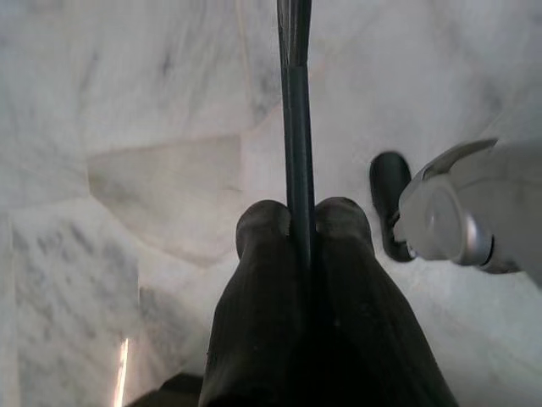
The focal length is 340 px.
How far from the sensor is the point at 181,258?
2.186ft

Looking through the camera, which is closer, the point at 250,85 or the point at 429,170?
the point at 429,170

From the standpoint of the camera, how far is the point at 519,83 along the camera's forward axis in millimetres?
532

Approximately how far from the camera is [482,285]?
0.571 m

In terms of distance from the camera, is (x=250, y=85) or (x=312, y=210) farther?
(x=250, y=85)

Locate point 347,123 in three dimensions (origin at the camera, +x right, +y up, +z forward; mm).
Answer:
(131, 140, 583)

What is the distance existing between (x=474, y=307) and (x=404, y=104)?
0.363m

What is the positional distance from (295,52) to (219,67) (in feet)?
1.884

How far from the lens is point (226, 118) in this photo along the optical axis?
0.624 m

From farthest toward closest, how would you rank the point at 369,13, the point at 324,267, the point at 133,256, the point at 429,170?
the point at 133,256, the point at 369,13, the point at 429,170, the point at 324,267

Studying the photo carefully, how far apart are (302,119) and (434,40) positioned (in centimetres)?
58.1

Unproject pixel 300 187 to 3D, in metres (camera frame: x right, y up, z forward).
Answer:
(0.007, 0.004, 0.083)

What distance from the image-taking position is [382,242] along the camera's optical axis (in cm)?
58.8

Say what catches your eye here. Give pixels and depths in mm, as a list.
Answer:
- thin dark rod (295, 102): 87 mm

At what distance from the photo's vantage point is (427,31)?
0.547 metres

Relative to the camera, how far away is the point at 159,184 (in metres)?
0.659

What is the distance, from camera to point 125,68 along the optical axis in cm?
65.0

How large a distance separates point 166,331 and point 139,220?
0.753 ft
